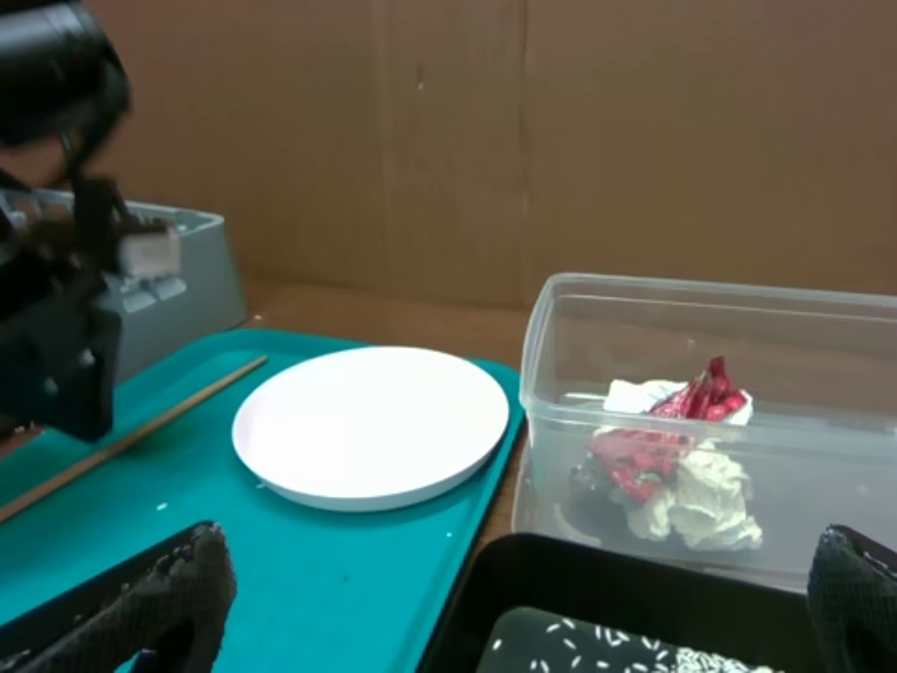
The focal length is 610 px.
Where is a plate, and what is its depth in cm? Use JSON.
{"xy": [370, 427], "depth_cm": 43.0}
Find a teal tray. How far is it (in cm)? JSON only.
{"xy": [346, 576], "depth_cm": 31.7}
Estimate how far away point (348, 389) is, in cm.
47.0
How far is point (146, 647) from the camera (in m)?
0.076
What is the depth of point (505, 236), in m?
0.620
